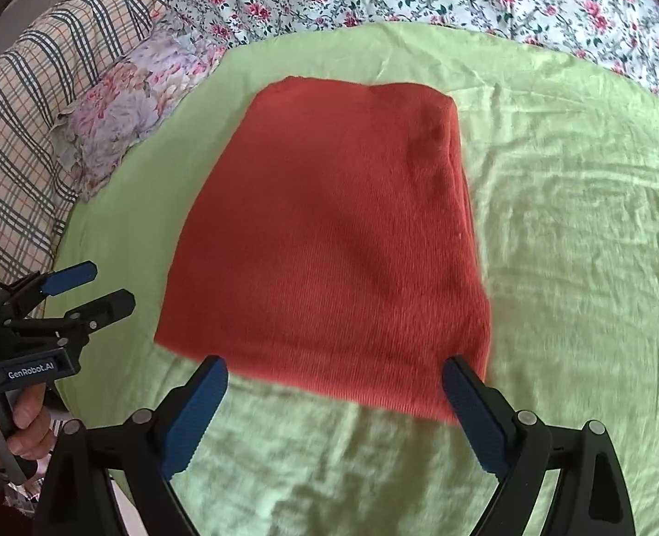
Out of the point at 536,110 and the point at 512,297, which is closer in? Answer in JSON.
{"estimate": "point at 512,297"}
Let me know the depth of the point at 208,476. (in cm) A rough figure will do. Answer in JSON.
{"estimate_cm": 16}
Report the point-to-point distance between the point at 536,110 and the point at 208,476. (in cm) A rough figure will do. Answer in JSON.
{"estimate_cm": 47}
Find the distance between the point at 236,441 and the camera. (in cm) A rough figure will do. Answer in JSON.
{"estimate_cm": 17}
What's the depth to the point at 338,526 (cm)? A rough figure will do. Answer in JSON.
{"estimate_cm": 12}
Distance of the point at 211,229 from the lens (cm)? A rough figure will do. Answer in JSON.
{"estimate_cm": 22}
